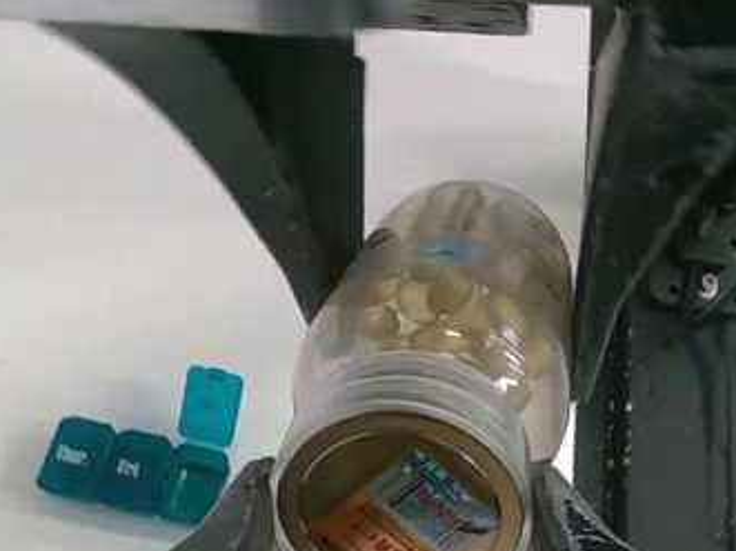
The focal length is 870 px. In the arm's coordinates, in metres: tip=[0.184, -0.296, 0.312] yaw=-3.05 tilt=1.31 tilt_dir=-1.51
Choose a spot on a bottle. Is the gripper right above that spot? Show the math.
Bottle: pixel (430, 374)
Where the gripper would land: (414, 483)
Offset right in the image: about 0.001 m
Offset up in the image: about 0.012 m
Image right, in the arm's axes = (cos(yaw), sin(yaw)) = (cos(-3.05), sin(-3.05)) = (-0.996, -0.091)
Image up, in the arm's axes = (-sin(yaw), cos(yaw)) = (0.091, -0.996)
Move = offset right * image right + offset up * image up = 0.001 * (-0.996, -0.091) + 0.012 * (0.091, -0.996) = (0.000, -0.012) m
New position = tip + move = (0.184, -0.296) + (0.000, -0.012) = (0.184, -0.308) m
Length of the move = sqrt(0.000^2 + (-0.012)^2) = 0.012 m
Lined up (within 0.02 m)? 0.012 < 0.02, so yes
